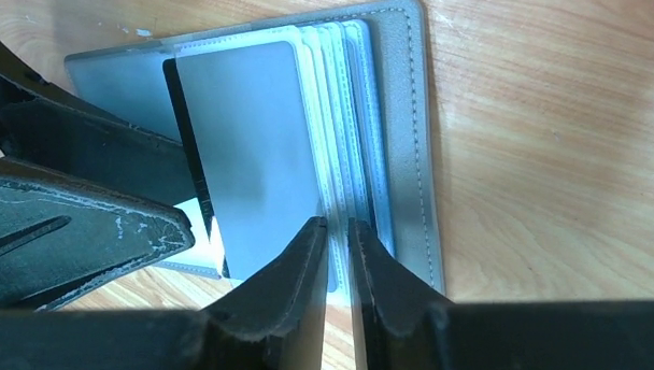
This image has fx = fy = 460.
- Give the 3D distance separating the spot at pixel <620, 27> and the spot at pixel <571, 323>.
- around 0.100 m
- At what distance from the camera does the spot at pixel <641, 89> appear?
- around 0.107 m
- Camera-to-spot at pixel <250, 193> range?
- around 0.164 m
